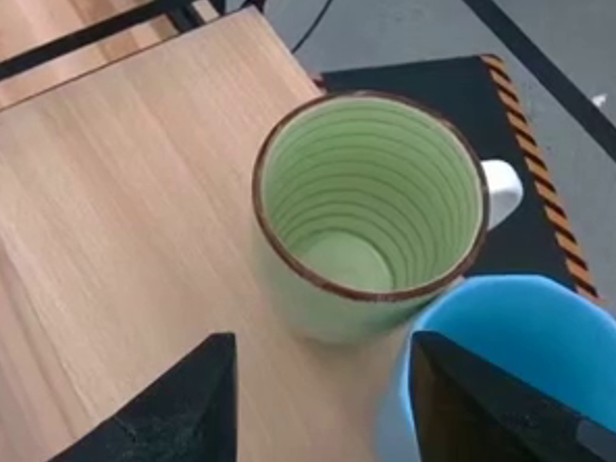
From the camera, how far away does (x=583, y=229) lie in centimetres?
152.8

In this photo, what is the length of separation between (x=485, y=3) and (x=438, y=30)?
0.172 meters

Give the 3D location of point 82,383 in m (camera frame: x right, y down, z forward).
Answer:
(-0.107, 0.072, 0.312)

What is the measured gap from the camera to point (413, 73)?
1.674 meters

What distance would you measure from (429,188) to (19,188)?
0.707ft

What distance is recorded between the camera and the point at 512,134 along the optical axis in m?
1.620

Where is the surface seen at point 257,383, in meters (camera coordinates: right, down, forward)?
(-0.025, 0.073, 0.321)

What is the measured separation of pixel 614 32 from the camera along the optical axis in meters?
1.810

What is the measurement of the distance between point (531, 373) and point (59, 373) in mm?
322

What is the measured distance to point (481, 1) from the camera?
181.7 centimetres

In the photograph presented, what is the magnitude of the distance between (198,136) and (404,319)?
0.173 m

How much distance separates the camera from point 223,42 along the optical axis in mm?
408

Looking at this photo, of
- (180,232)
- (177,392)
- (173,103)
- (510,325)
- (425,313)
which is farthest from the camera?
(173,103)

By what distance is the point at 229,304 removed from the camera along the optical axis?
13.24 inches

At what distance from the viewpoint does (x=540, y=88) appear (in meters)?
1.700

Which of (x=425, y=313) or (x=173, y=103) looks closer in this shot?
(x=425, y=313)

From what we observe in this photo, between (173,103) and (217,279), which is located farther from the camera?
(173,103)

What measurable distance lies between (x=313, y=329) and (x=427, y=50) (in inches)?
60.58

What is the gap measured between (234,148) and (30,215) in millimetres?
115

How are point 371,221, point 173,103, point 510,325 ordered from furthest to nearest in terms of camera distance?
point 173,103
point 371,221
point 510,325

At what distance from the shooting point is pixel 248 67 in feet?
1.319

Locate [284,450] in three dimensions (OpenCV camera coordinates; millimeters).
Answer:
(-11, 101, 309)

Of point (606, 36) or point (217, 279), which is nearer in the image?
point (217, 279)
